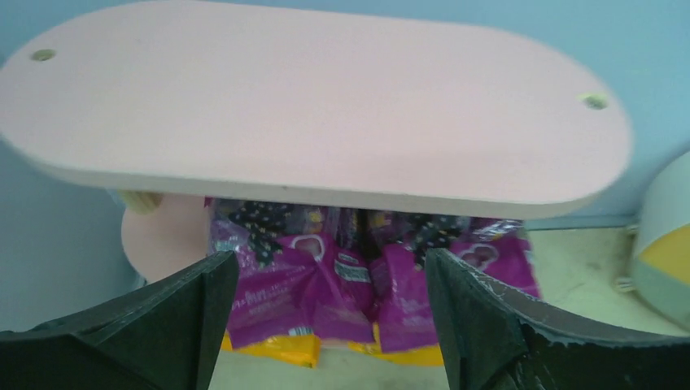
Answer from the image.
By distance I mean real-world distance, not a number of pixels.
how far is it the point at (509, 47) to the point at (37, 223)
About 0.470 m.
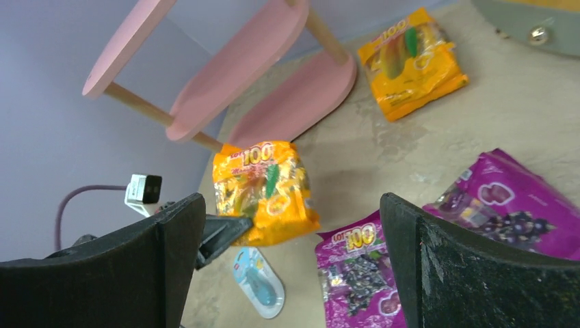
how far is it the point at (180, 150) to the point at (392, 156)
About 0.605 m.
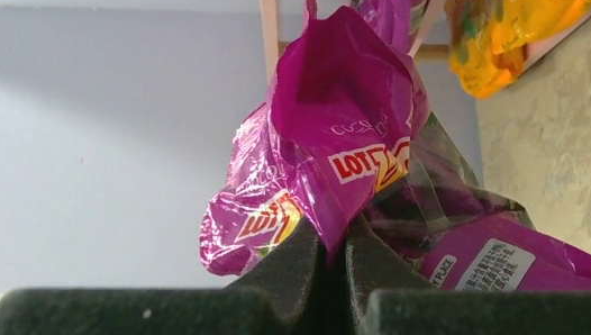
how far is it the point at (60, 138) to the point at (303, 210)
About 0.853 m.
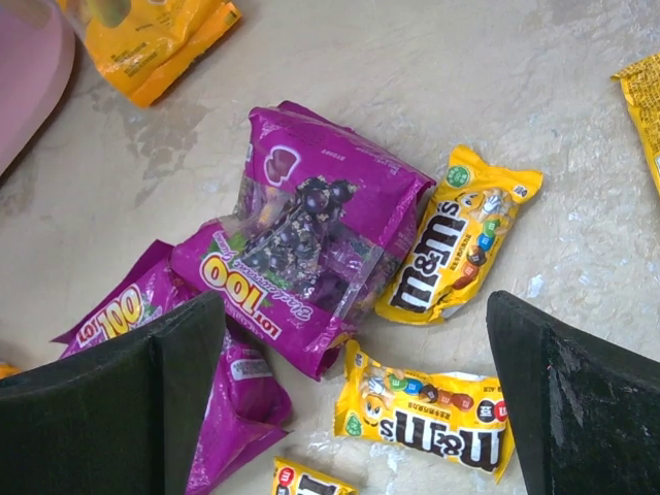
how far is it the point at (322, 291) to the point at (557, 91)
About 0.214 m.
